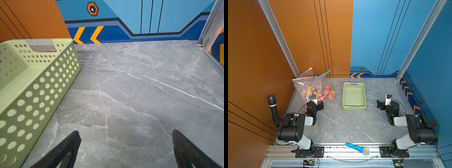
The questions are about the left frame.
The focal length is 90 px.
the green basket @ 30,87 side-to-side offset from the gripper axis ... 15.2 cm to the left
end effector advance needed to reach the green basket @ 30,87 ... 6.6 cm
